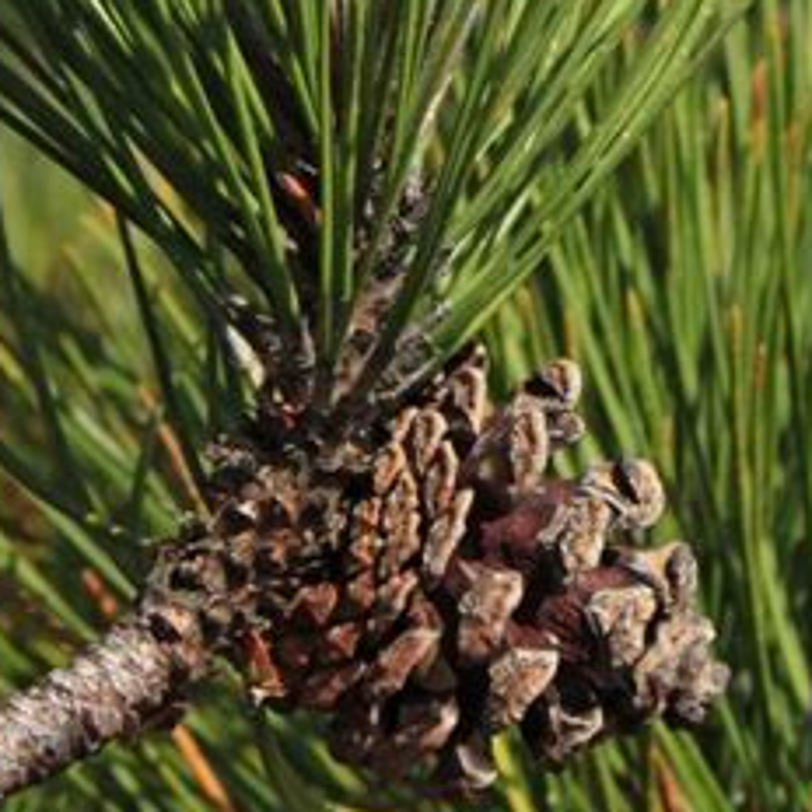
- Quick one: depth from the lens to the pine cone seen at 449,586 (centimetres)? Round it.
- 36 centimetres
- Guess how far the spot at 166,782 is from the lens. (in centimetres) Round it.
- 42 centimetres
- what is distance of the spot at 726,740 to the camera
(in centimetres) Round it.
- 43 centimetres
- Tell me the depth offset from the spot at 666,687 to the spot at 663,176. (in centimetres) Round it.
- 7 centimetres
